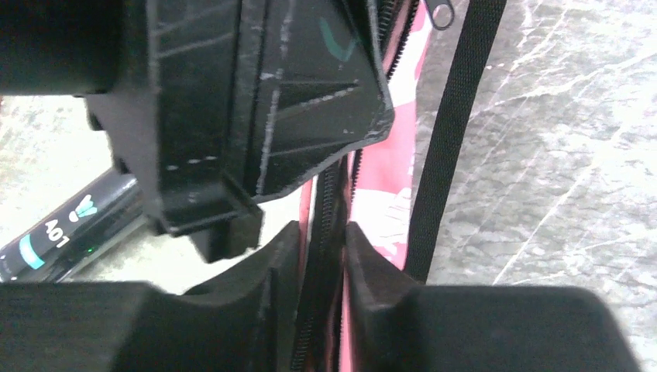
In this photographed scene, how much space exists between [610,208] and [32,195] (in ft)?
2.07

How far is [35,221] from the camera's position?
413 mm

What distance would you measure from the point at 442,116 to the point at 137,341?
12.77 inches

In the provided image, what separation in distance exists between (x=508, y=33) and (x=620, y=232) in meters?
0.20

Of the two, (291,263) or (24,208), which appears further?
(24,208)

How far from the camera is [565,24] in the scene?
307 millimetres

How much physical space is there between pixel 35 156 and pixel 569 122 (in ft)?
1.98

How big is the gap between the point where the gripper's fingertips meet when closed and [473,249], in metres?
0.22

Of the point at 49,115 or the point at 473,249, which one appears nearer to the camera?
the point at 473,249

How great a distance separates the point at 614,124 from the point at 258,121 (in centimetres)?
35.1

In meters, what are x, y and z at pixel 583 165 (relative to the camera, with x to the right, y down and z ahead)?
(0.222, -0.017, 0.298)

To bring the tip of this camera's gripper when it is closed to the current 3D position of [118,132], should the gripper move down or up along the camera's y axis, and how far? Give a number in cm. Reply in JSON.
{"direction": "up", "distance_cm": 2.8}

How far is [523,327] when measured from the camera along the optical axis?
3.1 cm

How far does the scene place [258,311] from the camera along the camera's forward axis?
7.4cm

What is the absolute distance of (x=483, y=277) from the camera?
12.18 inches

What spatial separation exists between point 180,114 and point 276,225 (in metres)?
0.31

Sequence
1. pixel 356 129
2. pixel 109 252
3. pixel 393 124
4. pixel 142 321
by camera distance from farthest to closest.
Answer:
pixel 109 252
pixel 393 124
pixel 356 129
pixel 142 321

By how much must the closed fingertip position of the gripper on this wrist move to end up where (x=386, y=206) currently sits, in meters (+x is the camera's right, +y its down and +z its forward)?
(0.031, -0.008, 0.013)

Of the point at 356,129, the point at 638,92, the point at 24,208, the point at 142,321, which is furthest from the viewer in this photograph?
the point at 24,208

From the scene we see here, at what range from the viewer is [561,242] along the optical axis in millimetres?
298

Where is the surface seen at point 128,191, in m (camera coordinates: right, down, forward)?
(-0.198, 0.006, 0.320)

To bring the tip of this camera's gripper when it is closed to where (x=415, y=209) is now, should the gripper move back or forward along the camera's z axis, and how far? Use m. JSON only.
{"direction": "forward", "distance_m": 0.172}

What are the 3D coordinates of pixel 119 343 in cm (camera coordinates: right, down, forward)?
(-2.1, 1.6, 3.3)

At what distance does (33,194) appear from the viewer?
41.6 cm

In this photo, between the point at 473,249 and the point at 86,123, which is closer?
the point at 473,249

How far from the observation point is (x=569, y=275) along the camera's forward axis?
0.29 meters

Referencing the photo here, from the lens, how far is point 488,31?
1.033ft
